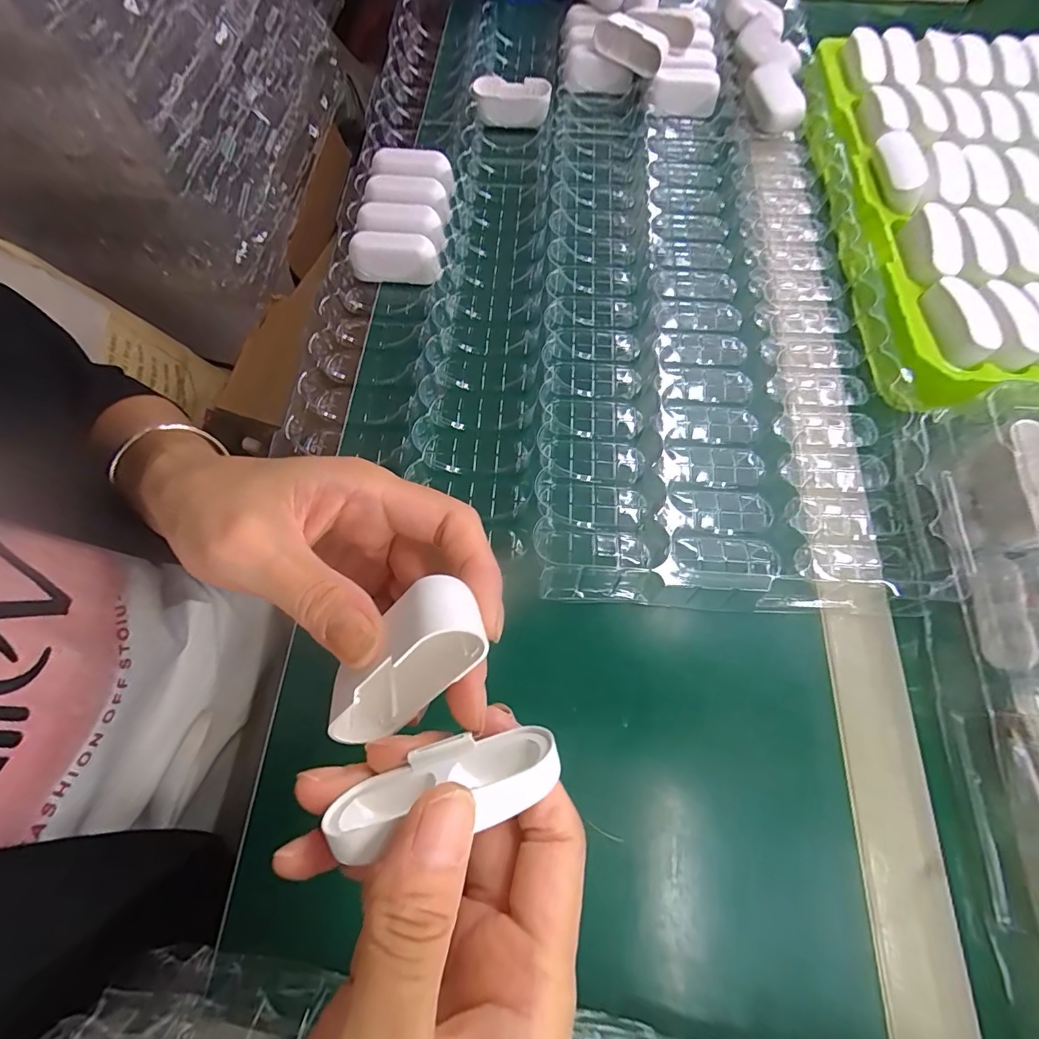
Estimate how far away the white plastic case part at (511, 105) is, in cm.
39.7
